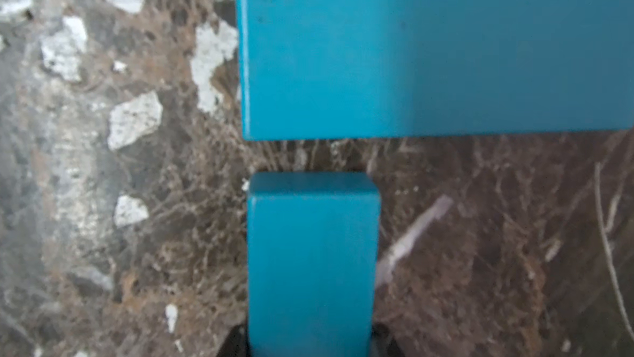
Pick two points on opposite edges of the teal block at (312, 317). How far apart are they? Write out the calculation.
True span: about 2.7 cm
Opposite edges: (248, 317), (370, 317)
Span in pixels = 370 - 248 = 122 px
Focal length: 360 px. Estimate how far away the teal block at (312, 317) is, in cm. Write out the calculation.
Distance from the camera = focal length * true span / span in pixels = 360 * 2.7 / 122 = 8.0 cm
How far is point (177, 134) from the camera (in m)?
0.09
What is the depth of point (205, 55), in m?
0.08
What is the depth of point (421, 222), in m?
0.10
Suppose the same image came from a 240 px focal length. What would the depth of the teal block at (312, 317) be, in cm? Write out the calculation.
Distance from the camera = focal length * true span / span in pixels = 240 * 2.7 / 122 = 5.3 cm
